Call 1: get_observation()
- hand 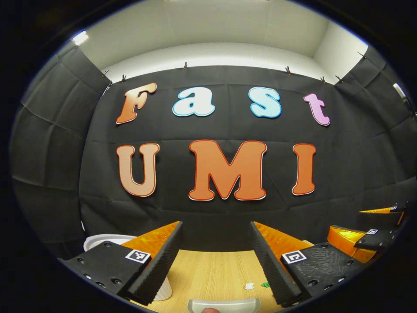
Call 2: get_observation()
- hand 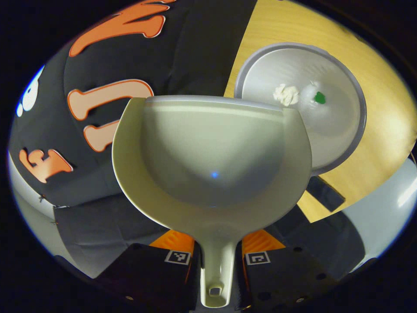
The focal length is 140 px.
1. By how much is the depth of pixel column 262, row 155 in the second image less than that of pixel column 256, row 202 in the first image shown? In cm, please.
45.4 cm
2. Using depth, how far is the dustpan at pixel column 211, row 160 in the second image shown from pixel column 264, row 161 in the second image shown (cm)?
5.8 cm
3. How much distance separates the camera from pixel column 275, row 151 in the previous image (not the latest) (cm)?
61.2 cm
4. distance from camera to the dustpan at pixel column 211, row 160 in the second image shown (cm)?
14.2 cm
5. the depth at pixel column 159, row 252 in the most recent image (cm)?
6.2 cm
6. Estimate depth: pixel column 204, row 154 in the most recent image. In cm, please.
14.2 cm
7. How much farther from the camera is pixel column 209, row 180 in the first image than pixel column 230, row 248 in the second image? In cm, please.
53.4 cm
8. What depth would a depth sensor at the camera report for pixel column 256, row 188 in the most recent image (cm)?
13.8 cm
